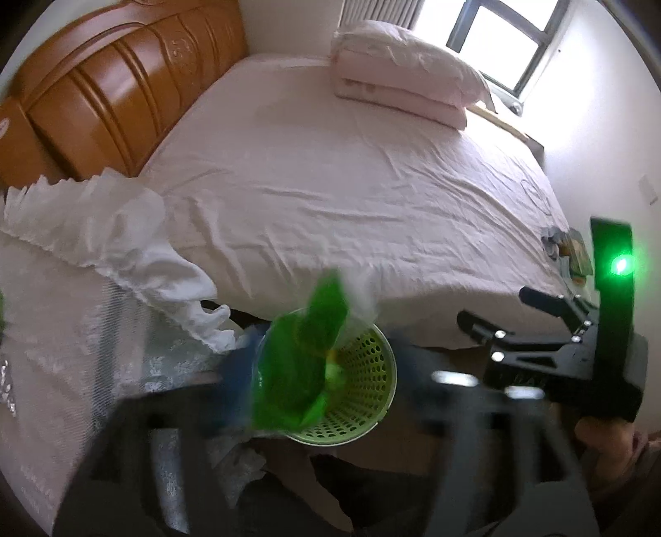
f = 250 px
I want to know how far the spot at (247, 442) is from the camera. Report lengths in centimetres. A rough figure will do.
71 cm
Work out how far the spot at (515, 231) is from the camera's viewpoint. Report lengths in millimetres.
730 mm
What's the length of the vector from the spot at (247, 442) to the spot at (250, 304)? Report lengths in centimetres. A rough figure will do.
57 cm
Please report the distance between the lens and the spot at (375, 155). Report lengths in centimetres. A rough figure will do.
76 cm
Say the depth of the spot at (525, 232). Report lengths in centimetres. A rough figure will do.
74 cm
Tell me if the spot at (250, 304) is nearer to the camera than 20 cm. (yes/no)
no
